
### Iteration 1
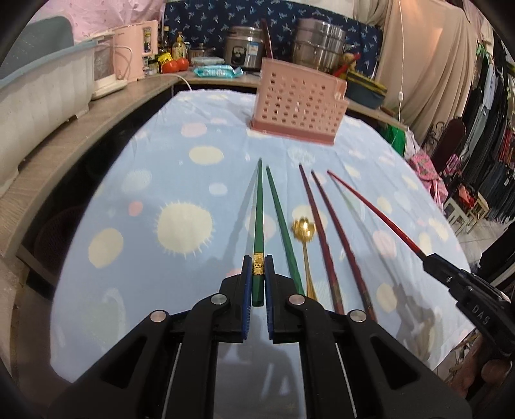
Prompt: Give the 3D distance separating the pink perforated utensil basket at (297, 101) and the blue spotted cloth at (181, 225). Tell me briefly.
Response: Looks like 298 millimeters.

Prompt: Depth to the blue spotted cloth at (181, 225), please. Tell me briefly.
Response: Maybe 199 millimeters.


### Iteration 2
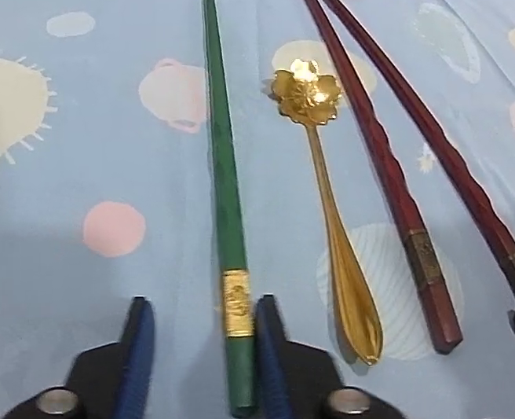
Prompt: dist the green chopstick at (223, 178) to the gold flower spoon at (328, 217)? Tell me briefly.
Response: They're about 36 millimeters apart.

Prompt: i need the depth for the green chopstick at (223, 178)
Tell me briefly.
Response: The green chopstick at (223, 178) sits about 158 millimeters away.


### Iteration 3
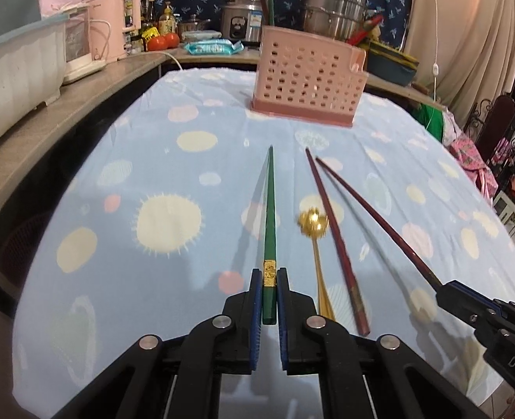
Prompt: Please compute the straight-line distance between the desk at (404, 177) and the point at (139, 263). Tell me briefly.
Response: It comes to 343 millimeters.

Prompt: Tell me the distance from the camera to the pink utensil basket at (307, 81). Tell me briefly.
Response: Roughly 330 millimeters.

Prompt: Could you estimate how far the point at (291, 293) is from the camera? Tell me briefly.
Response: Looks like 101 millimeters.


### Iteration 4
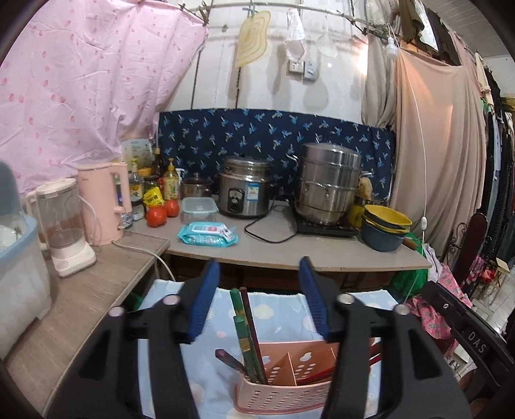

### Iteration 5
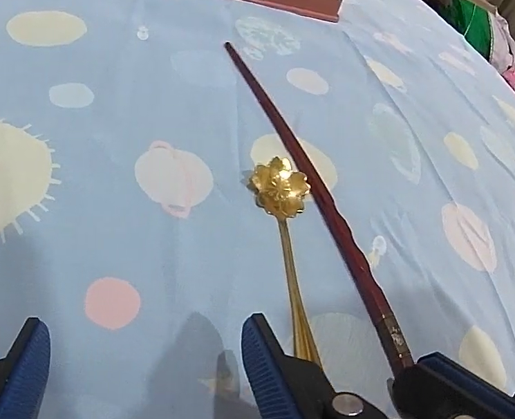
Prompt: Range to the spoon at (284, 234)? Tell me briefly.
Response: It's about 183 millimeters away.

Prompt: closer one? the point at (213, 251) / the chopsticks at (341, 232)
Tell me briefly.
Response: The point at (213, 251) is closer.

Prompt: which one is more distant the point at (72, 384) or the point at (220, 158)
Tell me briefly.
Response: Looks like the point at (220, 158).

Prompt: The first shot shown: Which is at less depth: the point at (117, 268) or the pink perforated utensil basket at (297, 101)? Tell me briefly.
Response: The point at (117, 268) is in front.

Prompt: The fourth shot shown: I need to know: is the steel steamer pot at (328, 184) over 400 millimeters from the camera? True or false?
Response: true

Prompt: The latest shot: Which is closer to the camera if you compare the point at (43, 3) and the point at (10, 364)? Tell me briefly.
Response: It's the point at (10, 364).

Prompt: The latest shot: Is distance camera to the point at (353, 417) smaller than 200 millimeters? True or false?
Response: true

